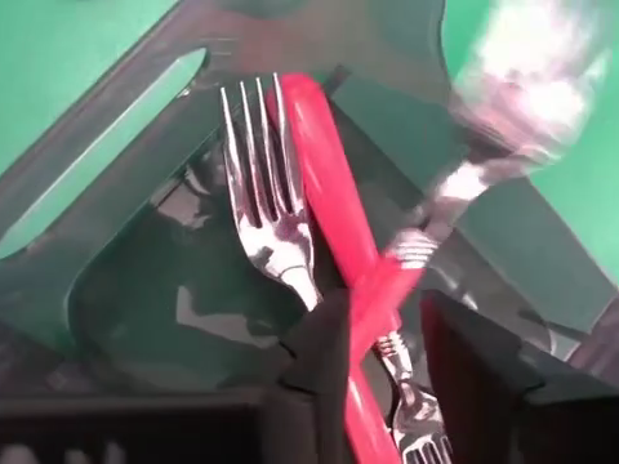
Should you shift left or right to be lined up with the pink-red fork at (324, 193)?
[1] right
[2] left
[2]

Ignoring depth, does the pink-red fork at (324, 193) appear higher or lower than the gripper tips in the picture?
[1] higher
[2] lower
[1]

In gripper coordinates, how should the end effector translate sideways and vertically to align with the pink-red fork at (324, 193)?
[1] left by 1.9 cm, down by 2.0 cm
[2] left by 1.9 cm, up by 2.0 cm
[2]

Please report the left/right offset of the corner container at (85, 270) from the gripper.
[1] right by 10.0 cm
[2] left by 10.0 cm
[2]

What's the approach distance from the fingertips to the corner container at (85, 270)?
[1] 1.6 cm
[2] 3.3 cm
[2]

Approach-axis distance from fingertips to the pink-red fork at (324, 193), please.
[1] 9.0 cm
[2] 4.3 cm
[2]

